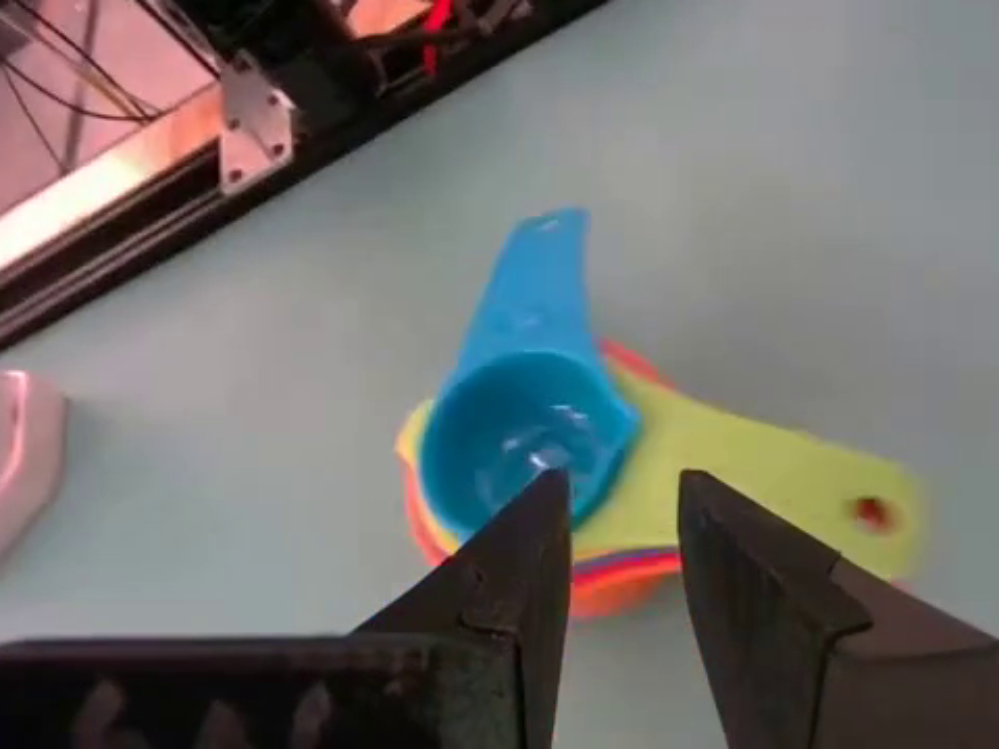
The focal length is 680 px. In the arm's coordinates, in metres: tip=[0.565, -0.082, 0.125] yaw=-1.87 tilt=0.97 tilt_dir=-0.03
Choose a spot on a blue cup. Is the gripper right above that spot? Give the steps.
Blue cup: at (515, 433)
Spot straight below the gripper: (744, 645)
Error right in the image ≈ -0.052 m
Error up in the image ≈ 0.054 m
Image right, in the arm's axes = (cos(yaw), sin(yaw)) = (cos(-1.87), sin(-1.87)) = (-0.295, -0.956)
Image up, in the arm's axes = (-sin(yaw), cos(yaw)) = (0.956, -0.295)
Move = error right × image right + error up × image up = -0.052 × (-0.295, -0.956) + 0.054 × (0.956, -0.295) = (0.067, 0.034) m
New position = tip + move = (0.565, -0.082) + (0.067, 0.034) = (0.632, -0.048) m
Length of the move = √(0.067² + 0.034²) = 0.075 m
Lined up (within 0.02 m)? 0.075 ≥ 0.02, so no
